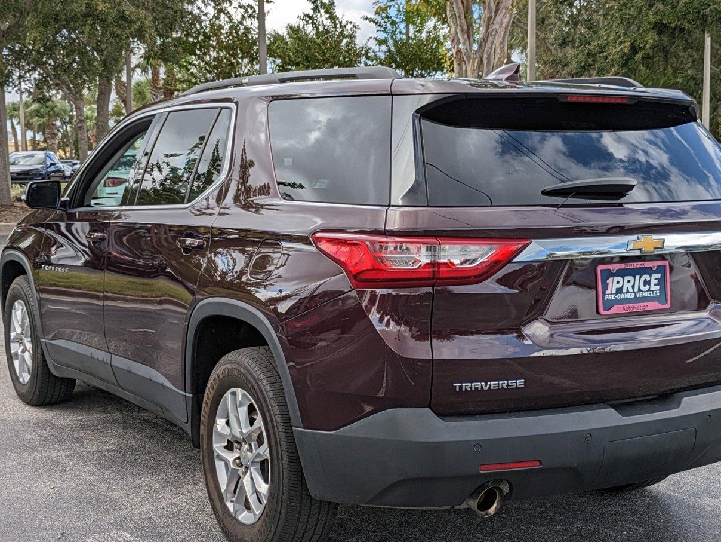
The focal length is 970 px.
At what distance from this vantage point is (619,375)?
3.31m

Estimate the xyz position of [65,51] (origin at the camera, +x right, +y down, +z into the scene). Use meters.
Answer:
(-6.97, -5.17, 23.46)

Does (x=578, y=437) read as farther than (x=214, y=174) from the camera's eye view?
No

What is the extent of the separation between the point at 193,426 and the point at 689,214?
7.47 ft

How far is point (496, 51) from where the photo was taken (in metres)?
12.0

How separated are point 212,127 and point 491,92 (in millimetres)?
1517

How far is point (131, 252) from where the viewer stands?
4772 millimetres

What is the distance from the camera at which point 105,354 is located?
16.8 ft

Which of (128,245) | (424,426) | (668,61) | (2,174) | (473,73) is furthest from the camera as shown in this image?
(668,61)

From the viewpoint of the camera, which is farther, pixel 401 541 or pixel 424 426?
pixel 401 541

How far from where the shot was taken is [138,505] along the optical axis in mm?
4527

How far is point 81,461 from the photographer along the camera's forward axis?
5.20m

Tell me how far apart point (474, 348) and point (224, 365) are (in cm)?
120

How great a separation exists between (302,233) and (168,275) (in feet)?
3.65

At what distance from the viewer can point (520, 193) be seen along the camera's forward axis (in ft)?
10.7

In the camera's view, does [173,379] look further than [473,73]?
No

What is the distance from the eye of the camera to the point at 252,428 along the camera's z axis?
3795 millimetres

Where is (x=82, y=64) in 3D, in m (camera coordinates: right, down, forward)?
(-6.63, -4.92, 23.70)

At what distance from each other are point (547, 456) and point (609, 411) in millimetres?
290

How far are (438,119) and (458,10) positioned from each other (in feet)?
29.9

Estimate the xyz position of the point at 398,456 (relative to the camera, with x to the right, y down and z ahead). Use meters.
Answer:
(0.12, 0.60, 3.16)

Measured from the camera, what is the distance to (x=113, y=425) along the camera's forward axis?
592cm

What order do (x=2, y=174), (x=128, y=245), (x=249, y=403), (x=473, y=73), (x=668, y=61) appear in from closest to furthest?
(x=249, y=403) < (x=128, y=245) < (x=473, y=73) < (x=2, y=174) < (x=668, y=61)
